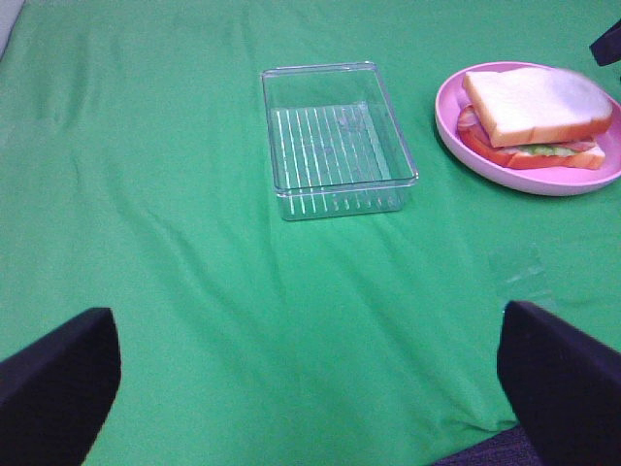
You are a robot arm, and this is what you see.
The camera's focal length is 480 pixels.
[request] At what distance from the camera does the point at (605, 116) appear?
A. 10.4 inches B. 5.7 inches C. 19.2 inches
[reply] C
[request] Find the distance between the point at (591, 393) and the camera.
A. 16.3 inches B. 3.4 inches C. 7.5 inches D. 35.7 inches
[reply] B
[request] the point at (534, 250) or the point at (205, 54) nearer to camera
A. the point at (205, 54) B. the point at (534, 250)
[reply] B
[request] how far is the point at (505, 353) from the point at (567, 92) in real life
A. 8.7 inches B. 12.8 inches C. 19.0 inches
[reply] C
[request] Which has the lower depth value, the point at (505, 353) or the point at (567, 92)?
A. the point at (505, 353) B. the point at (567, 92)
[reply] A
